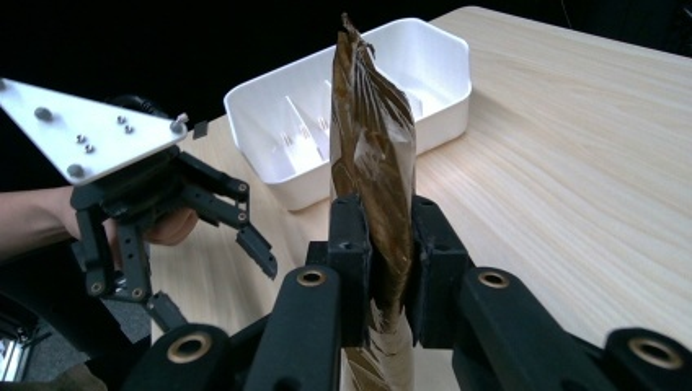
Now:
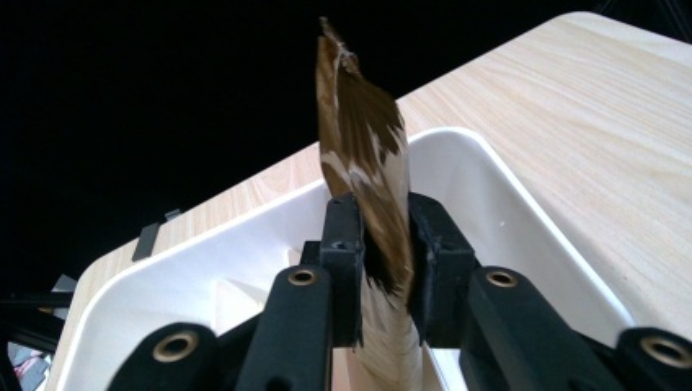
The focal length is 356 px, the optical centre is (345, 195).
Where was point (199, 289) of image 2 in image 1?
[275, 105]
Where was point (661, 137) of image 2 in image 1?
[504, 49]
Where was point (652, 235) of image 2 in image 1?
[496, 80]
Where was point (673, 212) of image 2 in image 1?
[505, 72]
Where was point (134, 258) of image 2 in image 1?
[193, 138]
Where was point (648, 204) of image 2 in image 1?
[496, 71]
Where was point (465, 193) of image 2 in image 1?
[412, 58]
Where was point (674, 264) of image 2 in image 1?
[504, 87]
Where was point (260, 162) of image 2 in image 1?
hidden
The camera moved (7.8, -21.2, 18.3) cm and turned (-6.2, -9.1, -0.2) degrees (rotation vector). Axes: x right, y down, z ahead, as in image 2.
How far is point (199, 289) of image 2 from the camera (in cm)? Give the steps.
In image 1: (275, 105)
Lens distortion: small
With the camera's turn undone = (275, 105) rotated by (6.2, 9.1, 0.2) degrees = (331, 65)
Parallax in y = 65 - 289 = -224 px
Pixels from centre = 65 - 195 = -130 px
Depth = (focal length · move down - pixels from centre · move ahead) / parallax = (356 · (-21.2) - (-130) · 18.3) / (-224) = (-7547.2 - (-2379)) / (-224) = -5168.2 / (-224) = 23.1 cm
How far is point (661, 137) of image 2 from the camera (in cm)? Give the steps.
In image 1: (504, 49)
Lens distortion: small
With the camera's turn undone = (504, 49) rotated by (6.2, 9.1, 0.2) degrees = (590, -14)
Parallax in y = -14 - 137 = -151 px
Pixels from centre = -14 - 195 = -209 px
Depth = (focal length · move down - pixels from centre · move ahead) / parallax = (356 · (-21.2) - (-209) · 18.3) / (-151) = (-7547.2 - (-3824.7)) / (-151) = -3722.5 / (-151) = 24.7 cm
